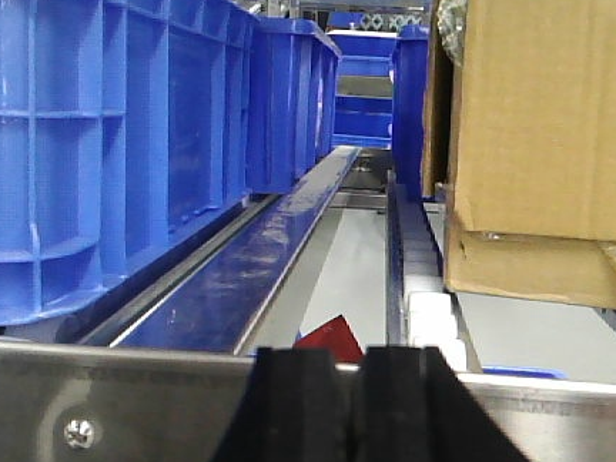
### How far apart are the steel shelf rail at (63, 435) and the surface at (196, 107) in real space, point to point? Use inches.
12.2

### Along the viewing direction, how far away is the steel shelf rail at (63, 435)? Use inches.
7.6

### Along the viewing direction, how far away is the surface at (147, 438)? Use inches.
7.6

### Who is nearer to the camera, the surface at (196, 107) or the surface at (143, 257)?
surface at (143, 257)

